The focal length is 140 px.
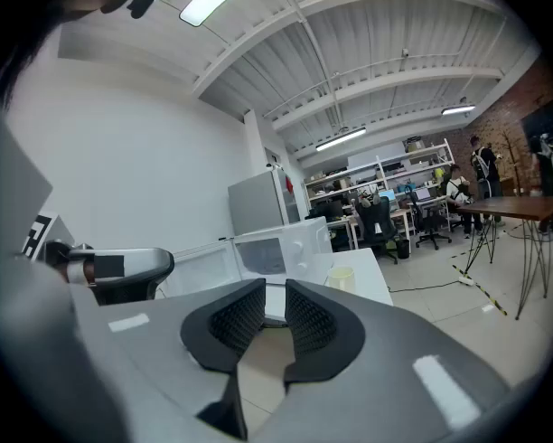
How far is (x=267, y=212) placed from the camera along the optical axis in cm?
105.3

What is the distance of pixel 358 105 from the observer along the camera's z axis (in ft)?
5.59

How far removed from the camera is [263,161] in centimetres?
165.2

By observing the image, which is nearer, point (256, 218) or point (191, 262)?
point (191, 262)

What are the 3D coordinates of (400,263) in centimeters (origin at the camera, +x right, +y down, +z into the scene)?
(166.8, 57.8, 141.7)

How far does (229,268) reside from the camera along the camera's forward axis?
0.60 meters

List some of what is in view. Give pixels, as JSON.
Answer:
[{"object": "microwave", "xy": [278, 252]}, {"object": "cup", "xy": [341, 278]}]

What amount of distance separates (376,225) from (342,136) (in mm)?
1757

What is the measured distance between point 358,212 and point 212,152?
197.6 cm

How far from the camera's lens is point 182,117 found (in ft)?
3.08

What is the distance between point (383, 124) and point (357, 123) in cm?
60.8

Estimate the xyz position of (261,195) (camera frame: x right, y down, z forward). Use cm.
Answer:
(-11.8, -20.3, 105.9)

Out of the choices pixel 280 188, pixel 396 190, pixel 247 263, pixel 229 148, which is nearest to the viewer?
pixel 247 263

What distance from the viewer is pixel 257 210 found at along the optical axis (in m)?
1.08

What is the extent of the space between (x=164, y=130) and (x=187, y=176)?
1.503ft

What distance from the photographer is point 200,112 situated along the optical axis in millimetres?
1122

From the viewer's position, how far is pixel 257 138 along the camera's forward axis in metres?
1.68

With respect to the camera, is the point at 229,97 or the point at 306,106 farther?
the point at 306,106
